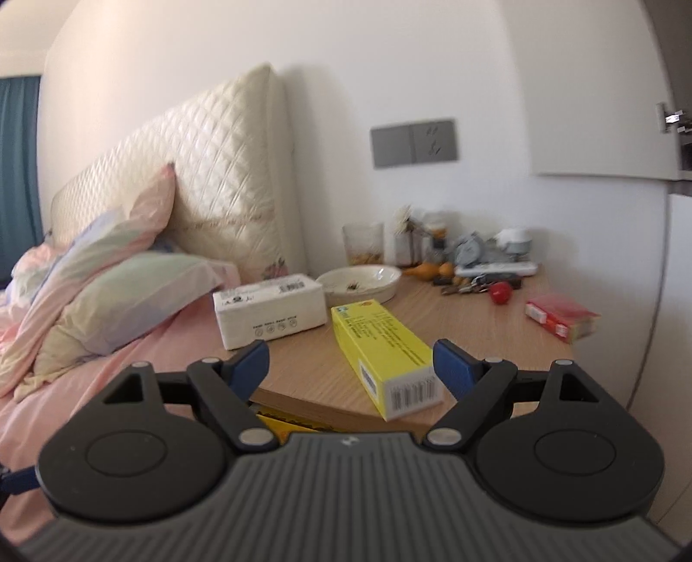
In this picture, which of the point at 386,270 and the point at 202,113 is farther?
the point at 202,113

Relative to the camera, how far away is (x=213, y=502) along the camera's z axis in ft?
0.123

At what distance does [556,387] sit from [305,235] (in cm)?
71.6

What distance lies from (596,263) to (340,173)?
22.85 inches

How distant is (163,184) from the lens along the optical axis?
2.226 ft

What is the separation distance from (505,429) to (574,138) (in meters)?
0.610

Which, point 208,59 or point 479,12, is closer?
point 479,12

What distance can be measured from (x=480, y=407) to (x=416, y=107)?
2.059ft

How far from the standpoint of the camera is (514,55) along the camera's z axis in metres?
0.445

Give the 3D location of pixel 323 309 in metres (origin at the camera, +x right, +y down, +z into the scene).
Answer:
(-0.035, 0.053, 0.402)

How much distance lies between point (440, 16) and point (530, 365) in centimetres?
64.6

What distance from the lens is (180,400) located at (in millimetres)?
79

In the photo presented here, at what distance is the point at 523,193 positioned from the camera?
0.542m

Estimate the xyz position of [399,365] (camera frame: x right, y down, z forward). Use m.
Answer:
(0.036, 0.073, 0.231)

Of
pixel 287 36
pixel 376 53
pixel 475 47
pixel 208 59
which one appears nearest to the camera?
pixel 475 47

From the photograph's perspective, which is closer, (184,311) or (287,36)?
(184,311)

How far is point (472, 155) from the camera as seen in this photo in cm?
56.2

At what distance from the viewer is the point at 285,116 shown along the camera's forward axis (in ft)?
2.190

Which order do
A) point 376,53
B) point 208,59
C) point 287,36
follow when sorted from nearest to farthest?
1. point 376,53
2. point 287,36
3. point 208,59

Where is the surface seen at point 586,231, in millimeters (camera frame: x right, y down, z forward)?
(462, -71, 505)

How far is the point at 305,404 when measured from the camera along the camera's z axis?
0.863 ft

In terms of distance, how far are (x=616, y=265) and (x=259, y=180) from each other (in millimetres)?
761

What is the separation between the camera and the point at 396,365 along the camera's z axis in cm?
23.2
